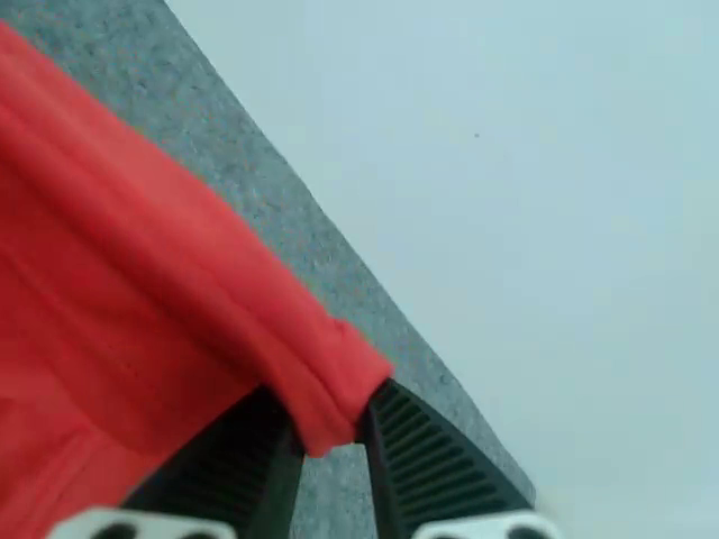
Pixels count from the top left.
the camera and the surface at <429, 279> less than 200 mm apart? Return a boolean.
false
From this vantage point, how far off is the surface at <348, 417>? Answer in mm. Tell me briefly.
Maybe 114 mm.
How far away does the surface at <339, 243> sit from the point where this was shot? Answer in mm. Tell me briefly.
I'd say 377 mm.
depth from camera for the surface at <365, 52>
Answer in mm. Tell me briefly.
It's roughly 307 mm from the lens.
What is the distance between the camera and the surface at <681, 145>? Answer in mm. Tell me briefly.
293 mm.
Can you see whether the surface at <264, 445> or the surface at <548, 276> is farther from the camera? Tell me briefly.
the surface at <548, 276>
